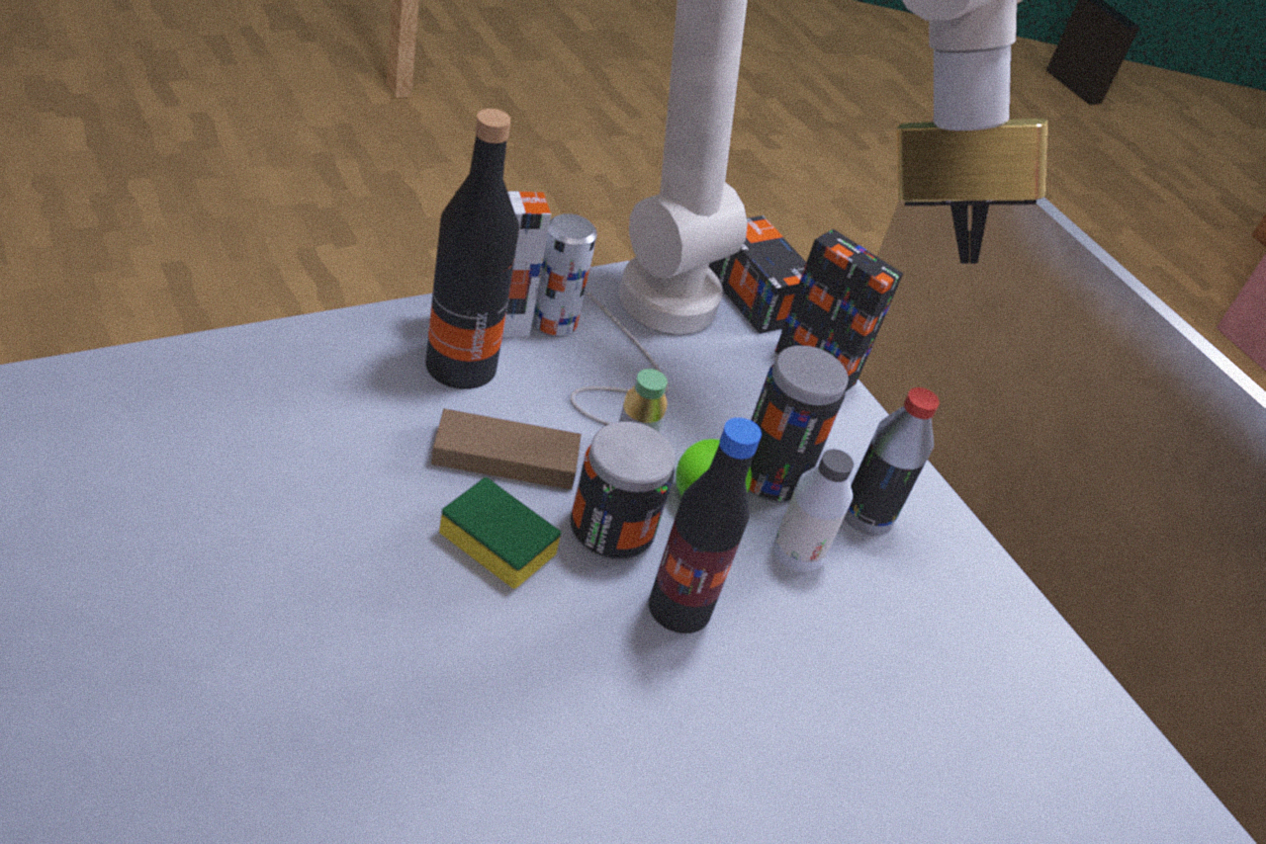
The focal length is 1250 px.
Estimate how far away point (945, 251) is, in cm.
165.4
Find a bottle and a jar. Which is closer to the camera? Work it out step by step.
Bottle: pixel (705, 535), depth ≈ 104.2 cm
Jar: pixel (794, 418), depth ≈ 119.2 cm
Compare the depths: 104.2 < 119.2
Answer: bottle
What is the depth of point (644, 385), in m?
1.218
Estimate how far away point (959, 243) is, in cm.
111.2
